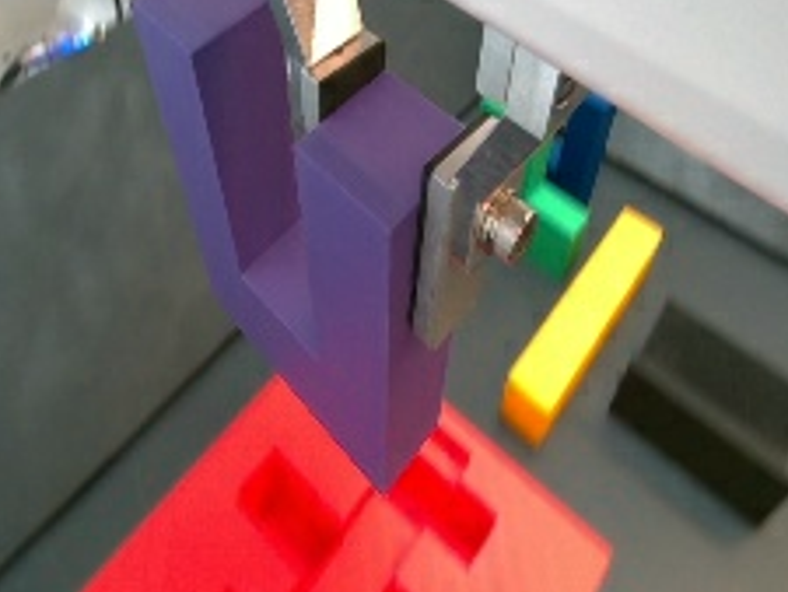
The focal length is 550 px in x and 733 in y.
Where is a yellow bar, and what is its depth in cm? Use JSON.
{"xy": [541, 383], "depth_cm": 41.3}
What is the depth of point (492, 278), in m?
0.517
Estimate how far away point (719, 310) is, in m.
0.495
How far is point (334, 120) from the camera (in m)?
0.129
